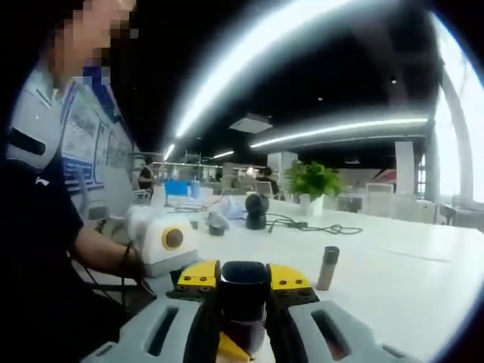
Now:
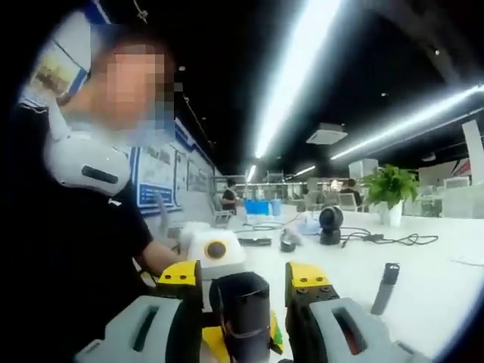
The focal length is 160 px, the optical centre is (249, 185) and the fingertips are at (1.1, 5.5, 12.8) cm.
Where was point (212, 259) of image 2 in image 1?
[169, 249]
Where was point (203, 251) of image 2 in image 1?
[160, 240]
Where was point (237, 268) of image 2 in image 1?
[191, 256]
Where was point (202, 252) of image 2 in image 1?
[159, 241]
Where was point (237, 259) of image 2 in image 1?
[194, 249]
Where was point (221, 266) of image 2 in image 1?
[180, 258]
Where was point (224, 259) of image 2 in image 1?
[182, 247]
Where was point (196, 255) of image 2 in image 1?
[154, 244]
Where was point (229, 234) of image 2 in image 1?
[184, 220]
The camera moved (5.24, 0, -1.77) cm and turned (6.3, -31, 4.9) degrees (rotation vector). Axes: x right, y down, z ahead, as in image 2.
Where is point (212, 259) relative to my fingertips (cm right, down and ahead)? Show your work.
Match in image 1: (169, 249)
Lens distortion: too large to triangulate
Depth by eye ≈ 17.6 cm
Right of the camera ≈ -4.6 cm
Down from the camera ≈ 9.0 cm
Offset = (right, down, depth) - fingertips = (-4.6, 9.0, 17.6) - (1.1, 5.5, 12.8) = (-5.7, 3.5, 4.8) cm
Would closing now pinch that exact spot? no
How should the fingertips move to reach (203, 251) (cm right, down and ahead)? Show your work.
Match in image 1: (160, 240)
Lens distortion: too large to triangulate
Depth by eye ≈ 17.3 cm
Right of the camera ≈ -5.5 cm
Down from the camera ≈ 7.8 cm
Offset = (right, down, depth) - fingertips = (-5.5, 7.8, 17.3) - (1.1, 5.5, 12.8) = (-6.6, 2.3, 4.5) cm
Would closing now pinch that exact spot? no
